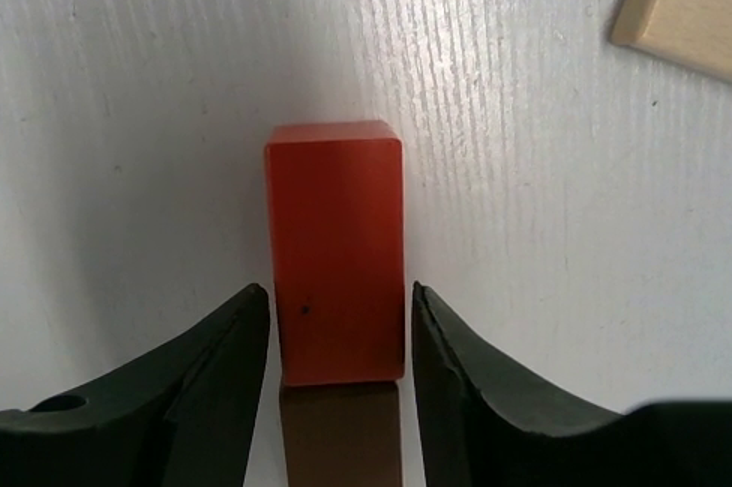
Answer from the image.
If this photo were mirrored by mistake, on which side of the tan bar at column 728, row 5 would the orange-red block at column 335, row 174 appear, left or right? right
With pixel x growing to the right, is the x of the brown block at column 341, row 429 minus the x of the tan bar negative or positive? negative
